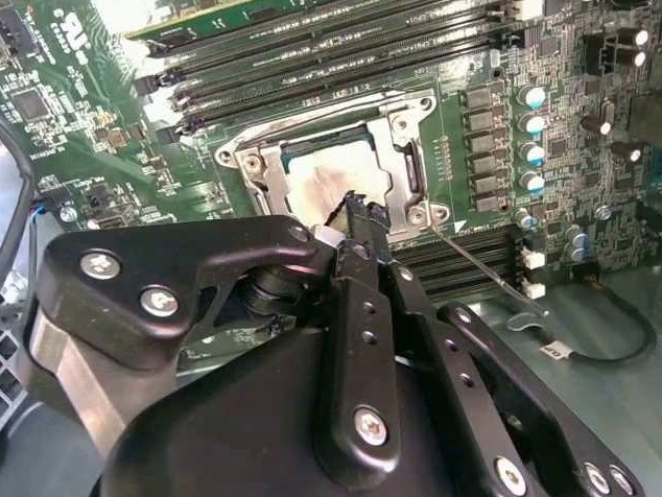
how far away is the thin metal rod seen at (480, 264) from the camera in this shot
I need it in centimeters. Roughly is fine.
22 centimeters.
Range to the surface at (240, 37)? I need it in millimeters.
164 millimeters.
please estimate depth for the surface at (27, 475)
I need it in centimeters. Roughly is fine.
22 centimeters.
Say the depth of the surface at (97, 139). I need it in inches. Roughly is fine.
7 inches.
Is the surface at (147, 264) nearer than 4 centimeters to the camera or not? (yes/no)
No.
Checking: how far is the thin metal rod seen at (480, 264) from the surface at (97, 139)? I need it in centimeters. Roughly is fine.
20 centimeters.
